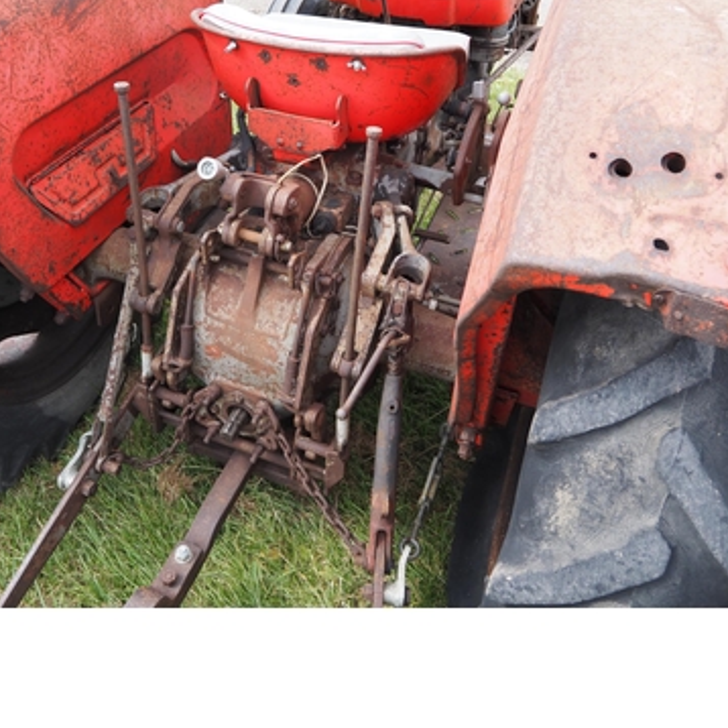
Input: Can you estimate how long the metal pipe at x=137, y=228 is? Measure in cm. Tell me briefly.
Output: It's 56 cm long.
